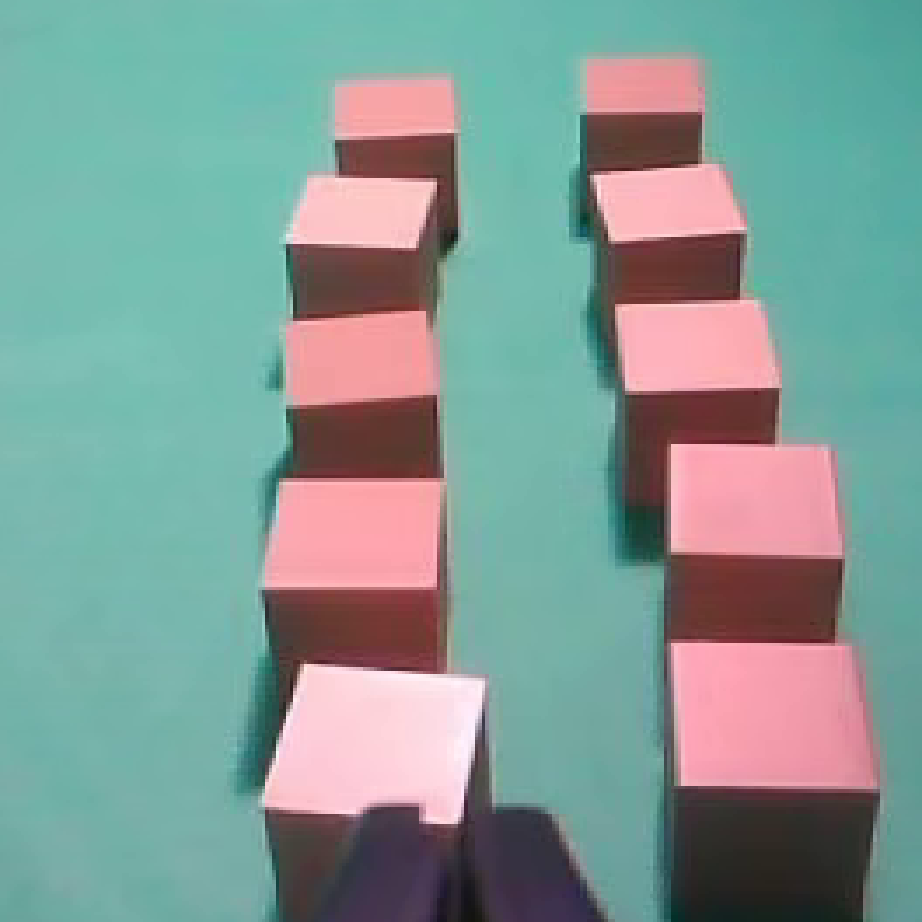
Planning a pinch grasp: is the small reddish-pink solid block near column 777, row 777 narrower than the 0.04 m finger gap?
Yes.
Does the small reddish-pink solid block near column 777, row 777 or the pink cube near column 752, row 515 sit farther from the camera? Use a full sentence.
Of the pair the small reddish-pink solid block near column 777, row 777 and the pink cube near column 752, row 515, the one farther out is the pink cube.
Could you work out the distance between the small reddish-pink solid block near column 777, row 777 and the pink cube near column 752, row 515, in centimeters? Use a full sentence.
The 3D distance between the small reddish-pink solid block near column 777, row 777 and the pink cube near column 752, row 515 comes to 5.5 cm.
